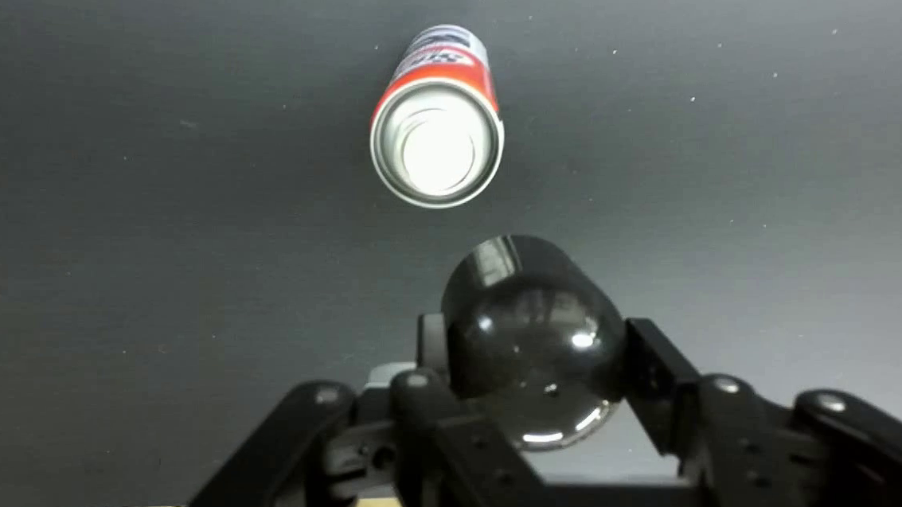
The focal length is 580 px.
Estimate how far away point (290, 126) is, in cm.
37.0
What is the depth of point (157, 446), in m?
0.52
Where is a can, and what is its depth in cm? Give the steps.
Location: (437, 125)
Edge pixels: (371, 132), (496, 104)
Apparent size = sqrt((496 - 371)^2 + (132 - 104)^2) = 128 px
Physical size: about 4.9 cm
Distance from the camera = focal length * physical size / apparent size = 580 * 4.9 / 128 = 22.2 cm
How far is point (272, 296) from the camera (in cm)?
43.6
